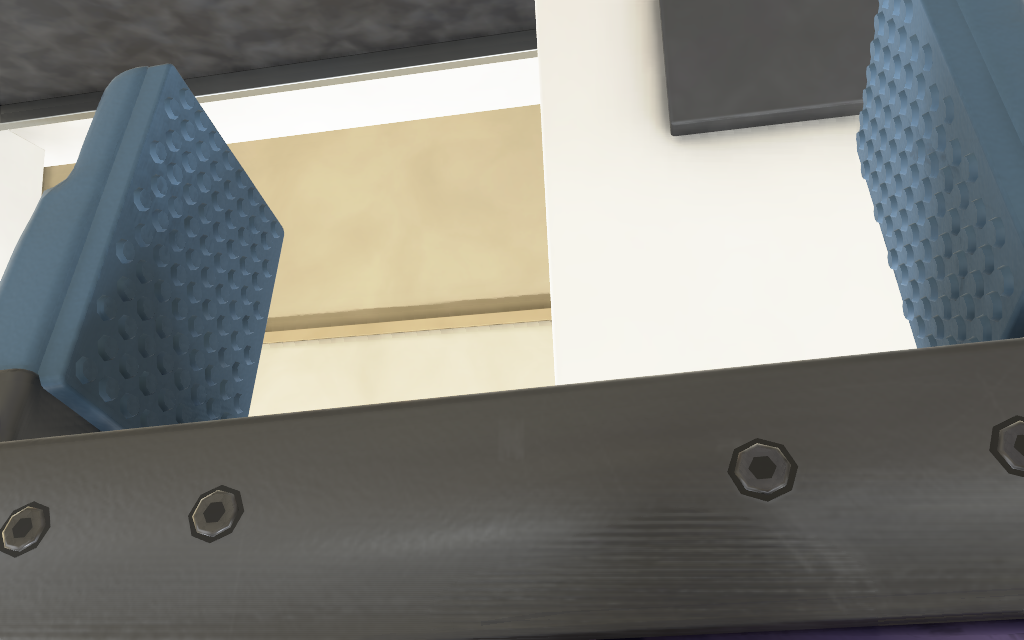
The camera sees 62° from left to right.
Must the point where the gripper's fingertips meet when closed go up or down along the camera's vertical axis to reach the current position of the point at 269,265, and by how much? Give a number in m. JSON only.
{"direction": "down", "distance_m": 0.023}

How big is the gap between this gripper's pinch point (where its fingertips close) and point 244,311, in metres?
0.054

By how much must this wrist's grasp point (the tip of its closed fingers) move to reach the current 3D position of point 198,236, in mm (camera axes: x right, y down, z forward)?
(-47, 20, -5)

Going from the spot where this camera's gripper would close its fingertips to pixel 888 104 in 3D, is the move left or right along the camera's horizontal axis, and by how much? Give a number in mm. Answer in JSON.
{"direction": "right", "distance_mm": 47}

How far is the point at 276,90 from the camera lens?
45.63 inches

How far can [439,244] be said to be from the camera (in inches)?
120.99

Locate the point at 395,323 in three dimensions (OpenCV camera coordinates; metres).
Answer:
(-0.403, 0.012, 2.980)

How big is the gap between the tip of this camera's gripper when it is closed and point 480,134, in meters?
3.073

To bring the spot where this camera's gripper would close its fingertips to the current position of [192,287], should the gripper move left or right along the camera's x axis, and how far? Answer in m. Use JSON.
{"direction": "left", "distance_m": 0.047}

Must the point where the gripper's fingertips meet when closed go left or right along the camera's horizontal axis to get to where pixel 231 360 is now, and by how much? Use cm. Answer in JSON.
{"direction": "left", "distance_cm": 4.4}

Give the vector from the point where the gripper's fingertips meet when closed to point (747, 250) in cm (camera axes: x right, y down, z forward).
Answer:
(10.8, -0.1, 27.7)

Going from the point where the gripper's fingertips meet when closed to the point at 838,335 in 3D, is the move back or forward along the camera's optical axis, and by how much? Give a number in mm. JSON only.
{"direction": "forward", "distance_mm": 262}

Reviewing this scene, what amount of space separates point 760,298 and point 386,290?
8.980ft

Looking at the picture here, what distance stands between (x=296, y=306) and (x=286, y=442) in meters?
3.153

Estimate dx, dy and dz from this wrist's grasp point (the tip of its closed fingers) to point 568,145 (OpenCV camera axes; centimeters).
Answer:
(2.5, -5.6, 30.5)

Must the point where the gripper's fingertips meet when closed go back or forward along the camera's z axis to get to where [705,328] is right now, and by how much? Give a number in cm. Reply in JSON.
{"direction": "forward", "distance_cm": 27.4}

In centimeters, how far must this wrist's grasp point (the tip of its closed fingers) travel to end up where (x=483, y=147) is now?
305.0

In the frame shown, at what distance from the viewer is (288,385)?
3.026 meters

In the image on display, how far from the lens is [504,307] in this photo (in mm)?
2979

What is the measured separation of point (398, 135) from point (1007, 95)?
3212 mm
